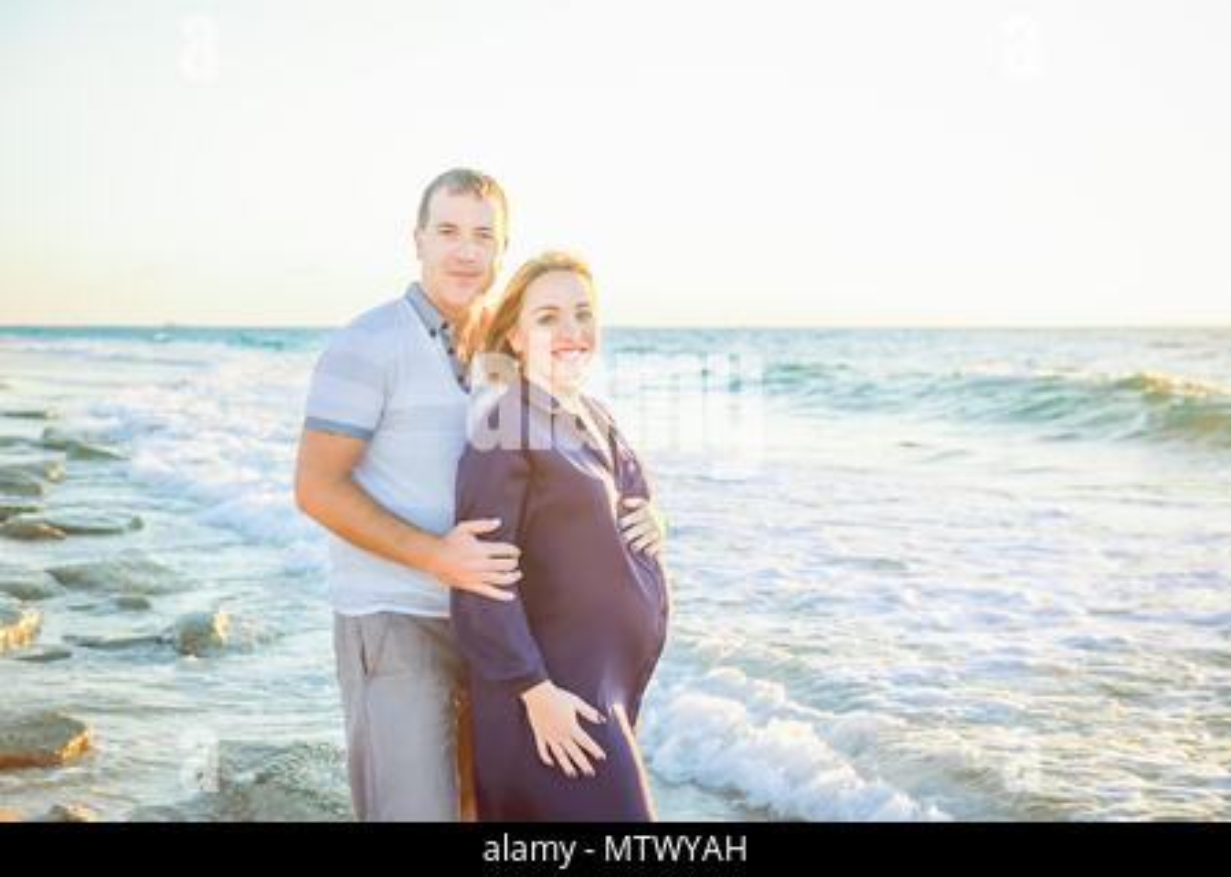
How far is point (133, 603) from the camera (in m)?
7.332
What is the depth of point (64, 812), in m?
4.152
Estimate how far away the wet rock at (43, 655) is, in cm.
623.8
